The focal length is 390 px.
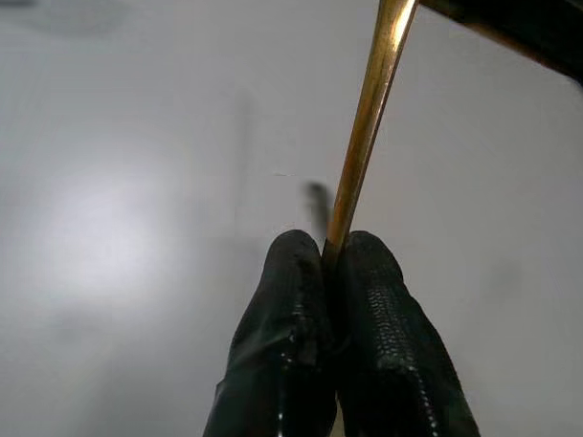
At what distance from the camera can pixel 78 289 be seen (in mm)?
172

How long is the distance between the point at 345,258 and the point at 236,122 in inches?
8.45

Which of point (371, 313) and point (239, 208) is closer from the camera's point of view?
point (371, 313)

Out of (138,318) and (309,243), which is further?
(138,318)

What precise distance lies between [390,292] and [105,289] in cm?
14.9

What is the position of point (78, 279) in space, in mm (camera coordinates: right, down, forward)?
(-95, 27, 174)

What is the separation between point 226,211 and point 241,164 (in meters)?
0.04

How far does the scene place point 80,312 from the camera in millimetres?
166

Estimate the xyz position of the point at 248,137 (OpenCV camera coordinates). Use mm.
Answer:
(-30, -57, 271)

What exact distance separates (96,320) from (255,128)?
0.549 feet

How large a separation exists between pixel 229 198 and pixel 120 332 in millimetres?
97

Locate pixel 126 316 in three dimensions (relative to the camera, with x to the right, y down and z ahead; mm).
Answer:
(-73, 43, 172)

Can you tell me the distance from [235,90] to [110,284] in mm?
181

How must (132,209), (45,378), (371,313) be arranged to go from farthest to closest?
1. (132,209)
2. (45,378)
3. (371,313)

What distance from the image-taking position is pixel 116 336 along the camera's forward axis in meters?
0.17

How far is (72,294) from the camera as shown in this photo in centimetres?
16.9

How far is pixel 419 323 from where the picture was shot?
6.5cm

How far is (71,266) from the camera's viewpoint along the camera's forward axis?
0.18 m

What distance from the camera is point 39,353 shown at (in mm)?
151

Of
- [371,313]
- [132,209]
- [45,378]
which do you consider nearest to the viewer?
[371,313]

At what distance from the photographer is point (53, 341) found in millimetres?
156

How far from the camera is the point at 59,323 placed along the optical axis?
6.31 inches

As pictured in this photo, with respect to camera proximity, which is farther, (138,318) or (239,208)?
(239,208)
